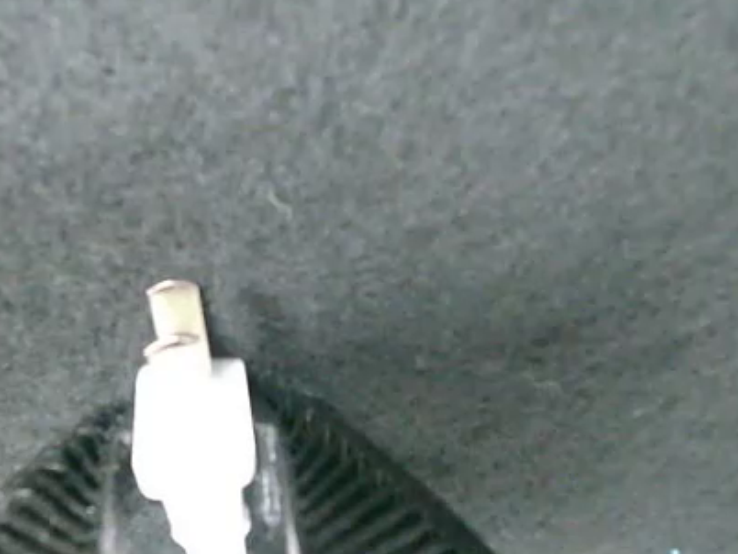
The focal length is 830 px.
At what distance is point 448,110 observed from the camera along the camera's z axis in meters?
0.11

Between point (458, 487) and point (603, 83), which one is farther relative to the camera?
point (458, 487)

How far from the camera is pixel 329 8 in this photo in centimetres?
10.6

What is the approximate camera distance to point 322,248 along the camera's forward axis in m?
0.12

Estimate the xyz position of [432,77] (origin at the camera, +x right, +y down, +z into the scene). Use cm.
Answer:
(0.8, -2.6, 11.2)

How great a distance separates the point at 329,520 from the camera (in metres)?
0.10

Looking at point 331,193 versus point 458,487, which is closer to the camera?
point 331,193

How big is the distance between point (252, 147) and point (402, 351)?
4.2cm

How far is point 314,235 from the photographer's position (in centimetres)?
12.3

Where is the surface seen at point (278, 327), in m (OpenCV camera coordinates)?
(-0.014, 0.008, 0.130)

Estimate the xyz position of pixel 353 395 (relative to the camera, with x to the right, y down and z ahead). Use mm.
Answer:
(-3, 20, 138)

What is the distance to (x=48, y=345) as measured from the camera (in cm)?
12.8

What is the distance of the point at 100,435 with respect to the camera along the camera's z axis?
11.4 cm

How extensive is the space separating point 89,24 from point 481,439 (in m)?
0.09

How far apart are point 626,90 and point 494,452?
0.06 m

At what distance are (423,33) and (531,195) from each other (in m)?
0.03

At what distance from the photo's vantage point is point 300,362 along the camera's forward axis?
0.14 m

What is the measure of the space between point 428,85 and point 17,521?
7.6 centimetres

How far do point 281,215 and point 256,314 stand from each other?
0.02 metres

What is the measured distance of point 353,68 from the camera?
110 millimetres
